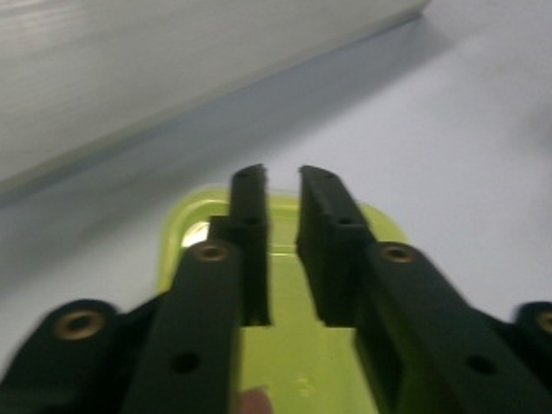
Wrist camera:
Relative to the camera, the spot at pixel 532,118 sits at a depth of 34 cm.
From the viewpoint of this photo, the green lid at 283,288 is 20 cm away.
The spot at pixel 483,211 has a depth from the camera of 27 cm.
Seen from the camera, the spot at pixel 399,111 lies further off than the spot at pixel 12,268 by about 13 cm.
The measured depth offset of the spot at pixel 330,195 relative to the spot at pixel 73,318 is 3 cm.
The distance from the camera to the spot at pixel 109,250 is 18 cm.
